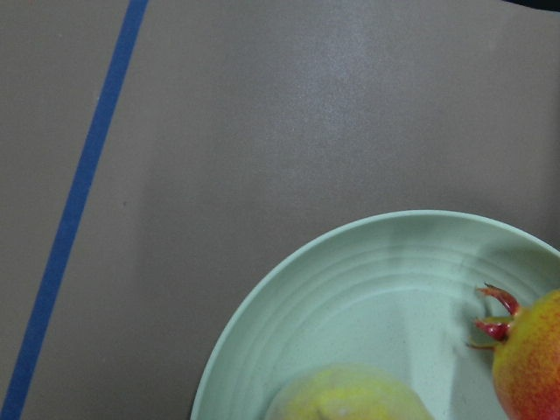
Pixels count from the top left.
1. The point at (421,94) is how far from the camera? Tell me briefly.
Somewhere near 23.3 centimeters.
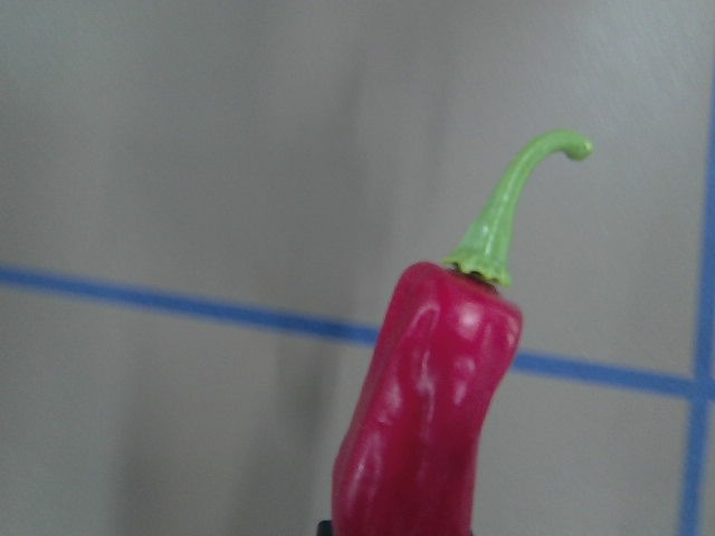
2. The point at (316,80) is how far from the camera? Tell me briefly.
Somewhere near 26.0 centimeters.
